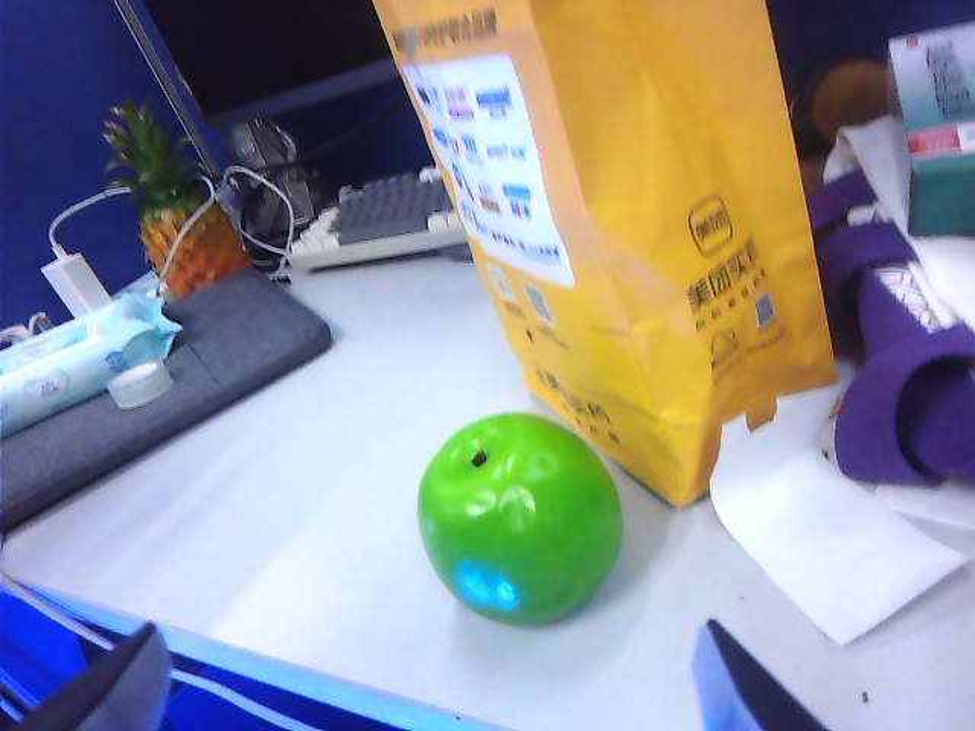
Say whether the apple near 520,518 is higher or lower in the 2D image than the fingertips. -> higher
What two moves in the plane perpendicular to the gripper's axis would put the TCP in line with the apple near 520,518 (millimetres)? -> right: 15 mm; down: 99 mm
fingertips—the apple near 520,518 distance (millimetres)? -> 160 mm
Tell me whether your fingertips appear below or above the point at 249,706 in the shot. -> above
